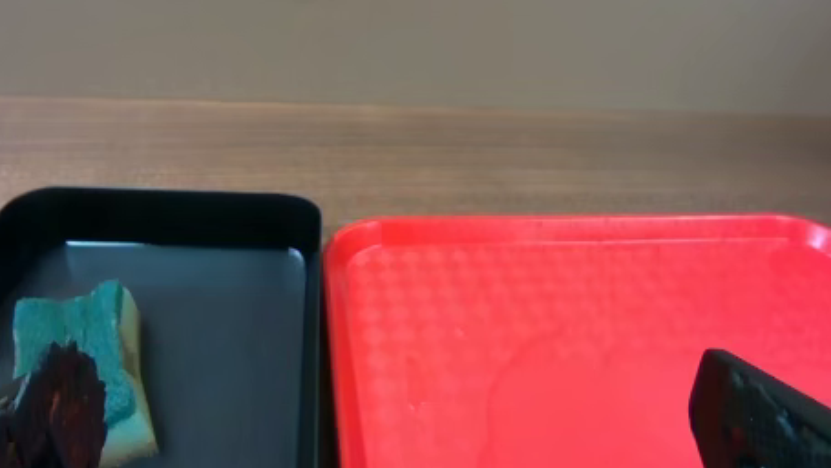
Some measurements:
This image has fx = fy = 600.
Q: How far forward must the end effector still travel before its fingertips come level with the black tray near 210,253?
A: The black tray near 210,253 is 0.25 meters ahead.
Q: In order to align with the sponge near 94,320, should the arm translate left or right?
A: My answer: left.
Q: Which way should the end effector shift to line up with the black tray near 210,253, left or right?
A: Pretty sure it's left.
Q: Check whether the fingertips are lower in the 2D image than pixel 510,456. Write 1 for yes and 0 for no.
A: 0.
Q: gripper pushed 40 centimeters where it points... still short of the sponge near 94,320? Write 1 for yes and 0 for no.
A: 0
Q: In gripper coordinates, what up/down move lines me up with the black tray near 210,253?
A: You'd move 0.14 meters down.
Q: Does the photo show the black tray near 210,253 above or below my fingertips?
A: In the photo, the black tray near 210,253 is above the fingertips.
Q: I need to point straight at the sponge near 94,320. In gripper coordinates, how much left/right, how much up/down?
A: The gripper should go 0.15 meters left and 0.12 meters down.
